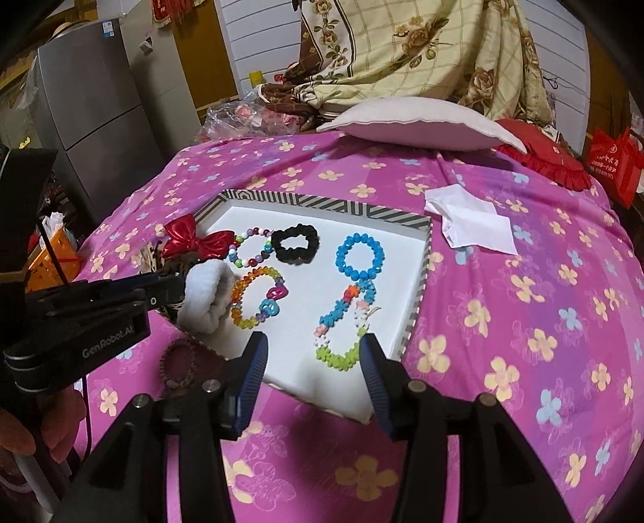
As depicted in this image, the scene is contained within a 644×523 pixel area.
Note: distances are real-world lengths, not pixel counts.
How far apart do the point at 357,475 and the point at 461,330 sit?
0.512 ft

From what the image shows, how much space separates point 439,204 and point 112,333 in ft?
1.148

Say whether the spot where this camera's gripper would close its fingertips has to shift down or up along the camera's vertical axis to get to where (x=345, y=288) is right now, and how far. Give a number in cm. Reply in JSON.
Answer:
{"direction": "up", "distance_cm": 2.3}

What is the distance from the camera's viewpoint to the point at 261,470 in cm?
14.7

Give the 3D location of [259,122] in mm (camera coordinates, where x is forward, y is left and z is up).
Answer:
(798, 196, 584)

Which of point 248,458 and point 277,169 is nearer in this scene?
point 248,458

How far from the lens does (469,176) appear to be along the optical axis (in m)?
0.360

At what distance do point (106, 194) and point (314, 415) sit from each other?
140.6 cm

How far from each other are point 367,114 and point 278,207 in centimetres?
26.2

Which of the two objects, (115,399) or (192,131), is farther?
(192,131)

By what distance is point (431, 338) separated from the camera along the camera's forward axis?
197 millimetres

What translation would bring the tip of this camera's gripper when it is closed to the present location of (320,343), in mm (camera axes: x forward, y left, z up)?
(86, -8, -25)

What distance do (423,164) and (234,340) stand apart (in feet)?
1.500

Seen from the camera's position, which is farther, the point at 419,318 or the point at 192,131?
the point at 192,131

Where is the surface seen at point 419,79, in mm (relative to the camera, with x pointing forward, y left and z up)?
(545, -348, 626)

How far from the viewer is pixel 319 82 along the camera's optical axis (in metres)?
0.698

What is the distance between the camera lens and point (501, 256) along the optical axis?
243 mm

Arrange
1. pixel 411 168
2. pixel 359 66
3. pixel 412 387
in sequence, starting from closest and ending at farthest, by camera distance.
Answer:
pixel 412 387 → pixel 411 168 → pixel 359 66

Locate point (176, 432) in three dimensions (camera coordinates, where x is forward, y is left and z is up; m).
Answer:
(0.063, 0.046, -0.054)

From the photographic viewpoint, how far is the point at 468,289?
22.4 centimetres

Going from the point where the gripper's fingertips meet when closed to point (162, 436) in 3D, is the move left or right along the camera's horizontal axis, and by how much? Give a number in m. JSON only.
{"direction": "left", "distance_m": 0.051}

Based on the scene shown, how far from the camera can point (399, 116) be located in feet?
1.210

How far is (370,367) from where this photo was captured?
98 millimetres

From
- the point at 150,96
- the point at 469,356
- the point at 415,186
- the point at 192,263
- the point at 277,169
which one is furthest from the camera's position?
the point at 150,96

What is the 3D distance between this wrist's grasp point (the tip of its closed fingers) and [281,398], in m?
0.094

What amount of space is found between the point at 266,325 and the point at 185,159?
26.89 inches

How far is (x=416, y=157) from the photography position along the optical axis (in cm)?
44.6
